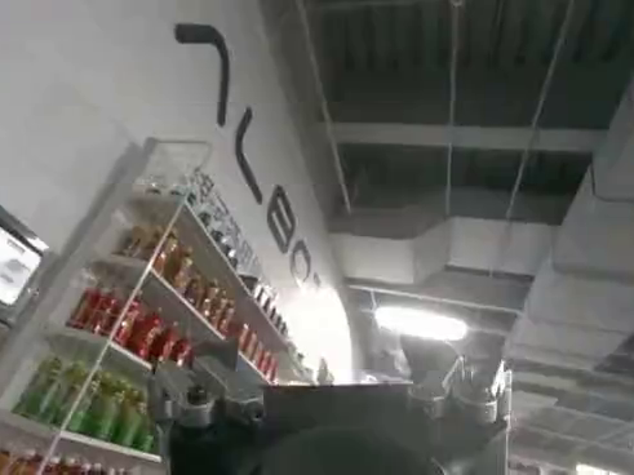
1. Depth check: is point 44,425 in front of point 114,67 from the camera's point of view?
Yes
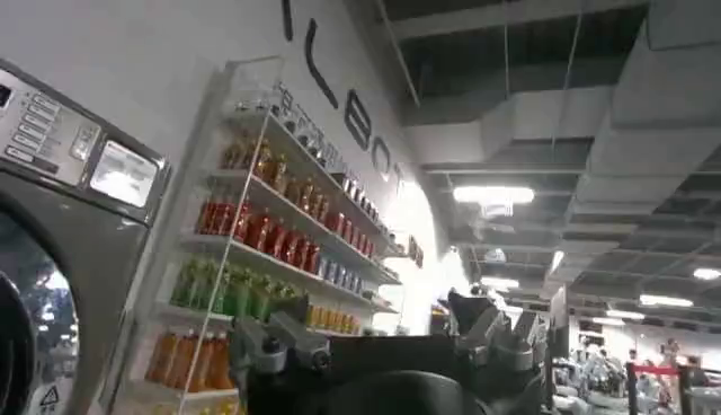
2. Depth check: is point 225,33 in front of point 150,277 from the camera's point of view?
No
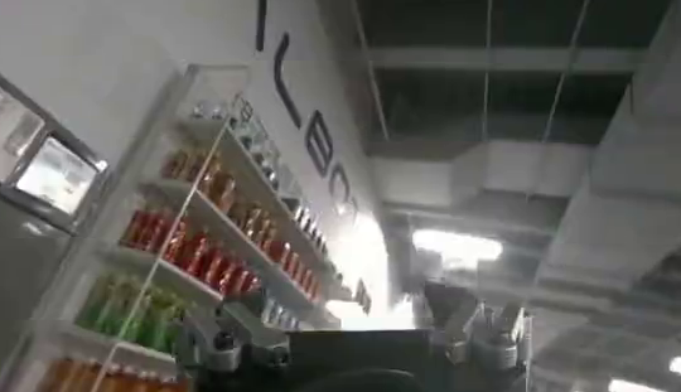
3. Depth check: is point 85,165 in front of point 201,96 from the camera's point of view?
Yes
